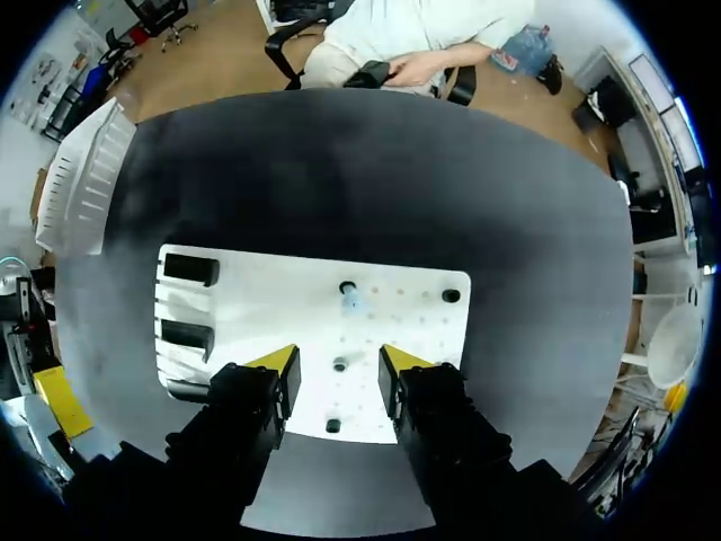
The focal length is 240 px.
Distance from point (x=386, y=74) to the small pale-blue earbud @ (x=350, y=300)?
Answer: around 0.519 m
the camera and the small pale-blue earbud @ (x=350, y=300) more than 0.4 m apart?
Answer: no
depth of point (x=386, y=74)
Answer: around 0.412 m
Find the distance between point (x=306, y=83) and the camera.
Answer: around 0.496 m
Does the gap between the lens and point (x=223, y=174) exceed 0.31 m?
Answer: no
